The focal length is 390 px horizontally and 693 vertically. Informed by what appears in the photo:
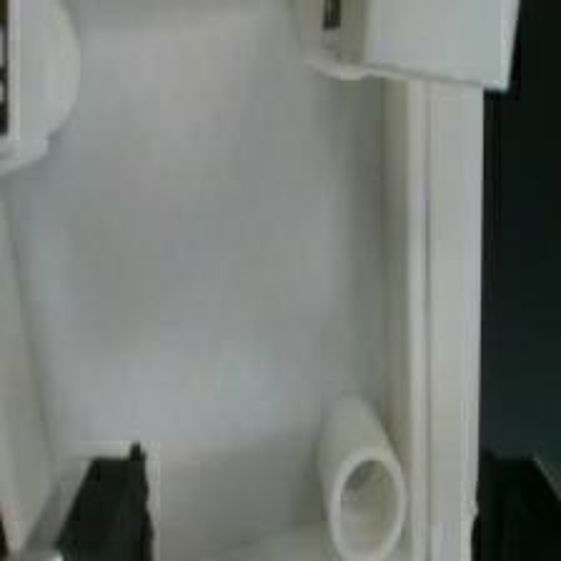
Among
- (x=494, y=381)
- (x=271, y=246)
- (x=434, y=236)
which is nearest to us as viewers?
(x=434, y=236)

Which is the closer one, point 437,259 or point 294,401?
point 437,259

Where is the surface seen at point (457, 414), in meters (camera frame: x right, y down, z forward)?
(0.071, 0.032, 0.163)

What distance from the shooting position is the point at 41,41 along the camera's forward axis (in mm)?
126

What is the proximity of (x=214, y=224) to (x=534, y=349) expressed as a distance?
160 millimetres

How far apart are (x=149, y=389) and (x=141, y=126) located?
64 millimetres

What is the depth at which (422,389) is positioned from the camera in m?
0.161

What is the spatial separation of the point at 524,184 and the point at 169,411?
0.564 feet

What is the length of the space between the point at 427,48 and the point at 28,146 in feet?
0.386

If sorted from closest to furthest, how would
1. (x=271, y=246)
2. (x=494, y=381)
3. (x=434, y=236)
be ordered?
(x=434, y=236) → (x=271, y=246) → (x=494, y=381)

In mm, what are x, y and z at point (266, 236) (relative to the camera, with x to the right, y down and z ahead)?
(-8, -10, 170)

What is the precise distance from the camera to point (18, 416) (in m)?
0.154

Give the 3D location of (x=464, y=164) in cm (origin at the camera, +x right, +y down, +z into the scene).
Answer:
(6.6, -2.3, 14.6)

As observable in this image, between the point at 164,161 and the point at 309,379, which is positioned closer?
the point at 164,161

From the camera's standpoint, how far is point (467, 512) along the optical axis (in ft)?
0.564

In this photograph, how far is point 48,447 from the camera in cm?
17.1

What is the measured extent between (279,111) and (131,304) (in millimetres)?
77

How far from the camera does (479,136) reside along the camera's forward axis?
0.149 m

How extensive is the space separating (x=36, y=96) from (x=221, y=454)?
0.359 ft

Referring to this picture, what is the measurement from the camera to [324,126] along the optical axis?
165 millimetres

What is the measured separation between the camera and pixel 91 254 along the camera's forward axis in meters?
0.162

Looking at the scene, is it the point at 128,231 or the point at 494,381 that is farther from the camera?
the point at 494,381

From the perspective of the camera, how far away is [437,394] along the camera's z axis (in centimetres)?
16.2
